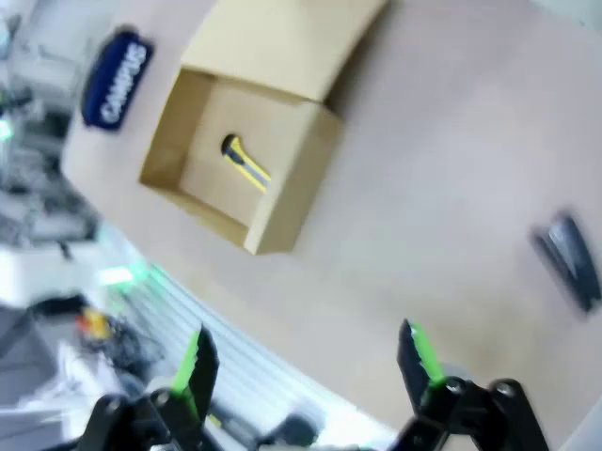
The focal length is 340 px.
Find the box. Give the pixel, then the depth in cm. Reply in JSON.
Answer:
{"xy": [293, 183], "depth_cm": 37.3}

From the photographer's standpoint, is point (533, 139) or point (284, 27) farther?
point (284, 27)

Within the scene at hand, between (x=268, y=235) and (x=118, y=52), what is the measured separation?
19.53 inches

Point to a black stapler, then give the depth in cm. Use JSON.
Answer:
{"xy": [566, 261], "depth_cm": 28.3}

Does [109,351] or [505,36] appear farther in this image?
[109,351]

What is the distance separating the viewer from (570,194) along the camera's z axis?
0.964 feet

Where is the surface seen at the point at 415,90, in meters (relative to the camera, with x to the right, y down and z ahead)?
(0.137, -0.173, 0.372)

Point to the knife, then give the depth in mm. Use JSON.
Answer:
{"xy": [245, 162], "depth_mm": 479}

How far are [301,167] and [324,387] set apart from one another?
0.956ft

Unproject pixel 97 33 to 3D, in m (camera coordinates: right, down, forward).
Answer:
(-1.704, -1.682, 2.136)

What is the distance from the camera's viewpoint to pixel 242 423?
0.684 metres

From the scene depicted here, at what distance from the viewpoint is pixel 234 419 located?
2.274 ft

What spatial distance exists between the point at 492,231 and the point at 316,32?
0.299 meters

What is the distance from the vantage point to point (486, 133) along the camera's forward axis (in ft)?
1.106

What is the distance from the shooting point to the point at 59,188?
1815mm

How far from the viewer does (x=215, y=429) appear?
2.294ft

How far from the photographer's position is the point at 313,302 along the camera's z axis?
0.441m

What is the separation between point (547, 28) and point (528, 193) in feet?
0.720

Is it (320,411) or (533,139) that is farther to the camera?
(320,411)

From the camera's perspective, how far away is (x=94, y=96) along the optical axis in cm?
53.9
